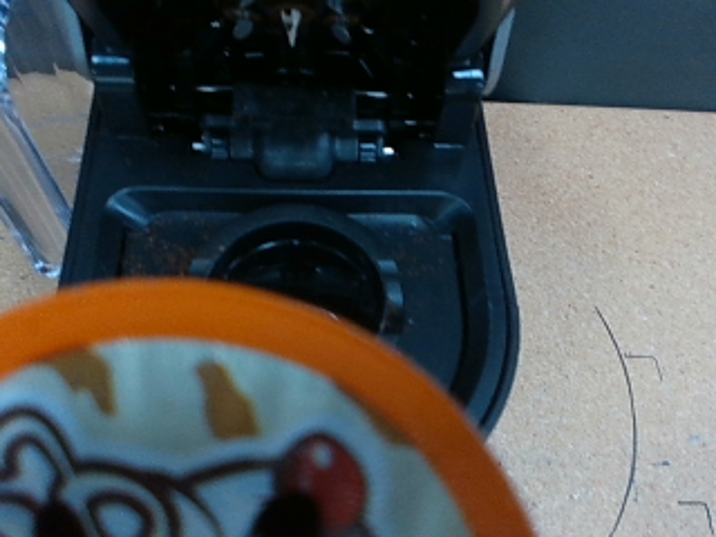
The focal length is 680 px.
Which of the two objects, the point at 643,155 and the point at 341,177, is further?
the point at 643,155

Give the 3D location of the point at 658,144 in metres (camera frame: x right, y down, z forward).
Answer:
(0.245, -0.105, 0.585)

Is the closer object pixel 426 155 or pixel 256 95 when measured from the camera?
pixel 256 95

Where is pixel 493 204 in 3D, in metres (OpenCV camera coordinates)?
(0.036, -0.018, 0.201)

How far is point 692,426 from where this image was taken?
0.46m

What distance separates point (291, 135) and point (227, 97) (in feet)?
0.10

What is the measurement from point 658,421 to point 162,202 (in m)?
0.39

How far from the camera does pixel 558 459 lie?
1.456 ft

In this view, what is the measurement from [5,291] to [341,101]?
37.5 cm

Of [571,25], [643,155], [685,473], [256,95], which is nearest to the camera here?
[256,95]

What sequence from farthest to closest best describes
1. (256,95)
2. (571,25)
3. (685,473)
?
1. (571,25)
2. (685,473)
3. (256,95)

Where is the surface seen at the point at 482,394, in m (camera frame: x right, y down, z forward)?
(0.028, 0.032, 0.172)

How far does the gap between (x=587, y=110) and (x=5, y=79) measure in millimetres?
490

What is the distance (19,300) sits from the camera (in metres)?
0.46

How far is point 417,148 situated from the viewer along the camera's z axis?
0.21 m

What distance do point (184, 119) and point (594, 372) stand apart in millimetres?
360

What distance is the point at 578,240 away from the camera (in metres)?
0.53

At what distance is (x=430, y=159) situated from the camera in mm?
206

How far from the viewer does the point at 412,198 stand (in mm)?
201

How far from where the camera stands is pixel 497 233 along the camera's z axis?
0.20 meters

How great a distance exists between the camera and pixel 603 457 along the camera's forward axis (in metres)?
0.45

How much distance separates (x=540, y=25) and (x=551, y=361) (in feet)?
0.81

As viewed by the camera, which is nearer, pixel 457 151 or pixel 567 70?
pixel 457 151
